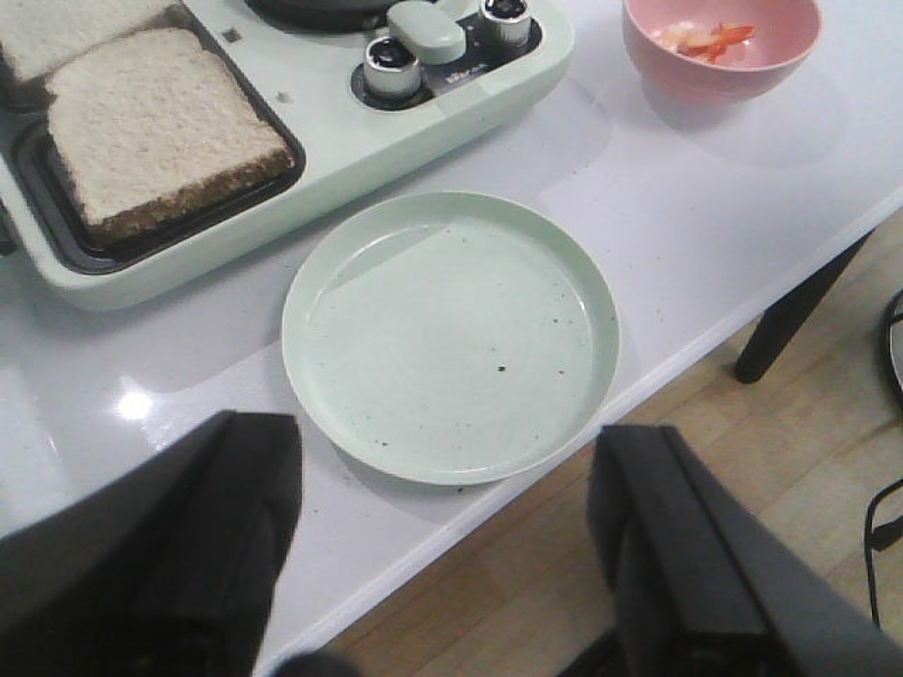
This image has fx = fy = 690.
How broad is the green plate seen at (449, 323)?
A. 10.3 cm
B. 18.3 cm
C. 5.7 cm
B
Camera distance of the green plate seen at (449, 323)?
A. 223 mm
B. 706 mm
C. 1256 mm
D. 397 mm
D
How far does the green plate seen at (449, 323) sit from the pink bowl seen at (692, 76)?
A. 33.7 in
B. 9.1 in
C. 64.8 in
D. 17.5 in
B
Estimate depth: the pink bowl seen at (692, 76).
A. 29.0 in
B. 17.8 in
B
